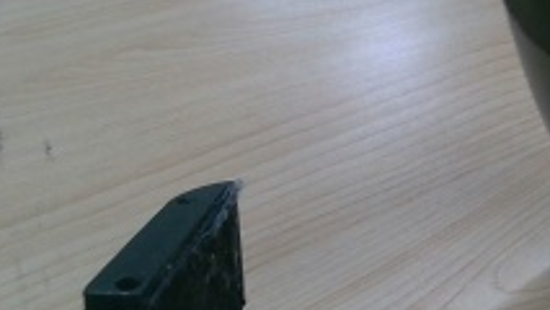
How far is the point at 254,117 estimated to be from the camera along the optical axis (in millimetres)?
302

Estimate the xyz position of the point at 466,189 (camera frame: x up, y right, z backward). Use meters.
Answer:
(-0.016, 0.089, -0.252)

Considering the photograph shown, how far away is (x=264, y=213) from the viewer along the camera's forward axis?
0.255 meters

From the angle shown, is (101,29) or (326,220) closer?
(326,220)

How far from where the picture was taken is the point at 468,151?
270mm

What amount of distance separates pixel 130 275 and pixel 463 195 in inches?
8.08

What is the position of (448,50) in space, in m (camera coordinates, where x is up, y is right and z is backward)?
(0.064, 0.105, -0.332)

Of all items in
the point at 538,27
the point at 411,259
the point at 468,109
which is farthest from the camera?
the point at 468,109

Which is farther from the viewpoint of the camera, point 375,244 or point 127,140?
point 127,140

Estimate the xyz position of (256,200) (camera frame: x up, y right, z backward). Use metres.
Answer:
(-0.021, -0.007, -0.260)

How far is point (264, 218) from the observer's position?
0.828ft

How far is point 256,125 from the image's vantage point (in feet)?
0.975

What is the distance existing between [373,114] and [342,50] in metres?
0.062

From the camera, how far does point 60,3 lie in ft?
1.309

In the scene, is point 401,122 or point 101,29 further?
point 101,29

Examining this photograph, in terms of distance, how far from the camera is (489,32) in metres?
0.343

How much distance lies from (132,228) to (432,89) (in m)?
0.173

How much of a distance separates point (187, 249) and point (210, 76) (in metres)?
0.256

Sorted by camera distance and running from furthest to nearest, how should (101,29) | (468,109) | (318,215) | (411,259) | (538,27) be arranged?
(101,29) → (468,109) → (318,215) → (411,259) → (538,27)

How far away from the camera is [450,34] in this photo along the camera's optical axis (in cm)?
34.3

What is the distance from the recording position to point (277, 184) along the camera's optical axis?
266 mm

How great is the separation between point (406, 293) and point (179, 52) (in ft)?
0.673

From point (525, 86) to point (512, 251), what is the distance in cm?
11.9
